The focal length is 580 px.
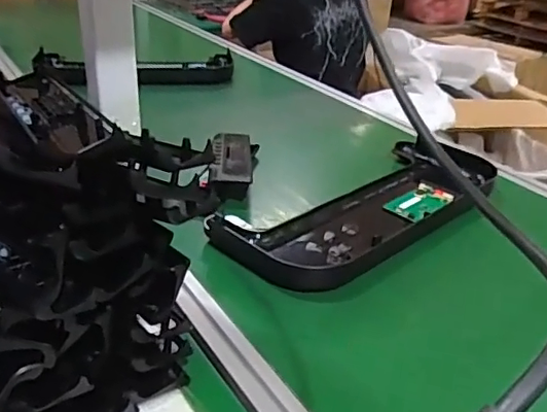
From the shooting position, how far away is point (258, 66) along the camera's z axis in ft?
4.955

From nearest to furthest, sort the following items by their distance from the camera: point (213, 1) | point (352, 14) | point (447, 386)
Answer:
point (447, 386), point (352, 14), point (213, 1)

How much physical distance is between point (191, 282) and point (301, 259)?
158 mm

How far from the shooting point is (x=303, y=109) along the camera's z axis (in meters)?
1.521

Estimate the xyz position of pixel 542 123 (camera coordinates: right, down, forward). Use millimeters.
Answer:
(1027, -316, 2212)

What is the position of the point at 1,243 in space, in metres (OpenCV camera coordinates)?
(-0.220, 0.030, 0.469)

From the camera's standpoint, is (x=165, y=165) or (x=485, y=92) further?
(x=485, y=92)

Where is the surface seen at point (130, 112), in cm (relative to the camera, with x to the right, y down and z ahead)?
(-14.5, -9.4, 58.4)

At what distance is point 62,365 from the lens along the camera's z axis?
48.9cm

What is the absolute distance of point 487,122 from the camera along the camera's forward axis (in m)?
2.169

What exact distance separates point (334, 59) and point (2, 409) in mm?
1744

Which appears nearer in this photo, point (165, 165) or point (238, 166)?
point (165, 165)

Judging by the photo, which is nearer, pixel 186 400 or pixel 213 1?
pixel 186 400

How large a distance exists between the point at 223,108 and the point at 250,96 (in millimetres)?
79

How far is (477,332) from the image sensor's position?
626 mm

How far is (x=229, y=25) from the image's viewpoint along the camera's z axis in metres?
2.054

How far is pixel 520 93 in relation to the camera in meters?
2.464

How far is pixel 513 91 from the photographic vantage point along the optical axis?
2475mm

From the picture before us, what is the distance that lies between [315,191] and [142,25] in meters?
1.402

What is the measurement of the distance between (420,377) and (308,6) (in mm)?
1585

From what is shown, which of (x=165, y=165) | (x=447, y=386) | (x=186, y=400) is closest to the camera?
(x=165, y=165)

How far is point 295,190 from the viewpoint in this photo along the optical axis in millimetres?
1582

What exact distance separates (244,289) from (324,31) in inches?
56.86
